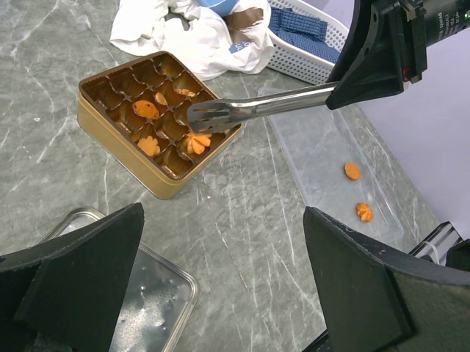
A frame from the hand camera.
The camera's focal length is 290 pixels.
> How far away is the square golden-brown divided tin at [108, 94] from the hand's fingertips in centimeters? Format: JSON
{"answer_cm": 32.4}
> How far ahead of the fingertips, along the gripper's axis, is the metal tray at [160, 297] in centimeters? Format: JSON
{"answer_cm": 2.6}
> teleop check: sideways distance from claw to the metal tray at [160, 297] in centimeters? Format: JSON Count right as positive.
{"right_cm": -8.4}
